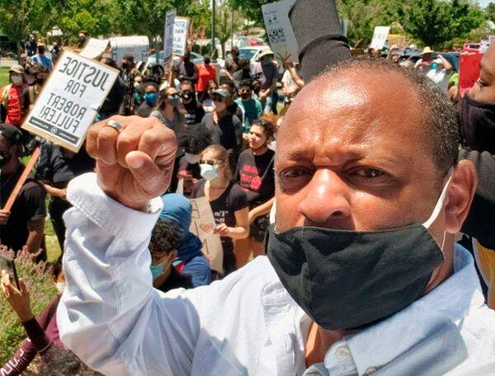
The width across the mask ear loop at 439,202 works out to 0.6 centimetres.
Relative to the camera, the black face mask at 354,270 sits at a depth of 83.0 centimetres.
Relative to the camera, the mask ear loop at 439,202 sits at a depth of 84.6 centimetres.
